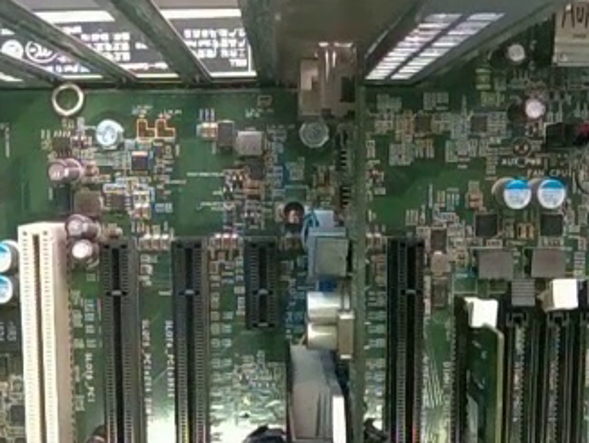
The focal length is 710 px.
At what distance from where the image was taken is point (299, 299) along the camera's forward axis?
0.204m

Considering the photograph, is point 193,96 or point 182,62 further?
point 193,96

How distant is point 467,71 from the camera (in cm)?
20.1

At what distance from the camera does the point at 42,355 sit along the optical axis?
0.643 feet

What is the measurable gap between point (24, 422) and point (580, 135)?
18.0 centimetres

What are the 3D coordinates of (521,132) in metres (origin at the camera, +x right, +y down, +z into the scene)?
(0.064, -0.025, 0.203)

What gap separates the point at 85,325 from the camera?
0.204 meters

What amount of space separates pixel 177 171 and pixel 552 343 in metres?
0.118

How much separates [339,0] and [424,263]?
4.52 inches

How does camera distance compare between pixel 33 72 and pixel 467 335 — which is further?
pixel 467 335

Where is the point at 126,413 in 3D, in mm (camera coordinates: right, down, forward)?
(-49, 56, 206)

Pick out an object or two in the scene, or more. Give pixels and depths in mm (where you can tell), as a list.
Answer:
- motherboard [188,170]: 202 mm
- gpu [316,442]

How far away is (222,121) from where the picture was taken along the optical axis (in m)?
0.202

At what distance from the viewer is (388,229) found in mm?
205

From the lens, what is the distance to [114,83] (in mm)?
199

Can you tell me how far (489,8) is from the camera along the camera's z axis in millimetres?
103

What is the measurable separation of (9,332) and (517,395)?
0.149 meters
